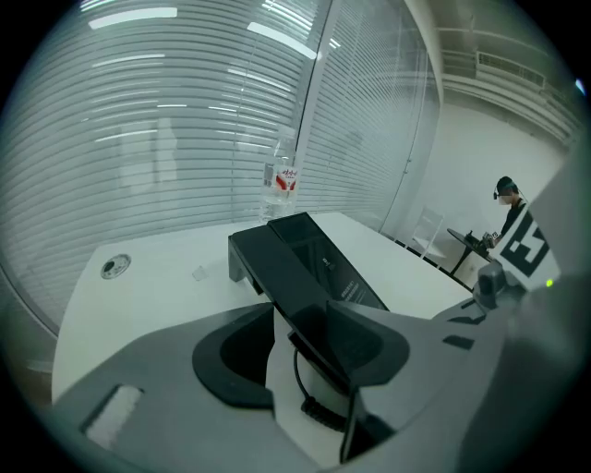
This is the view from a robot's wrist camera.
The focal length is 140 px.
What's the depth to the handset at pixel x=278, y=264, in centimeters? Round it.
About 13 cm from the camera.
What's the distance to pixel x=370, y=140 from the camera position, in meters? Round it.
Pixel x=370, y=140 sits about 0.53 m away.
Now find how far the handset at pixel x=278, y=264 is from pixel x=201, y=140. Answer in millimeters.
That's roughly 323 mm.
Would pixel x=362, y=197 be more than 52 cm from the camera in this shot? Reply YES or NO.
YES
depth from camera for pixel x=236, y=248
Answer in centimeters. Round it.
The depth is 12 cm.
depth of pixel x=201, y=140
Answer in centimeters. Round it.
I'd say 24 cm.
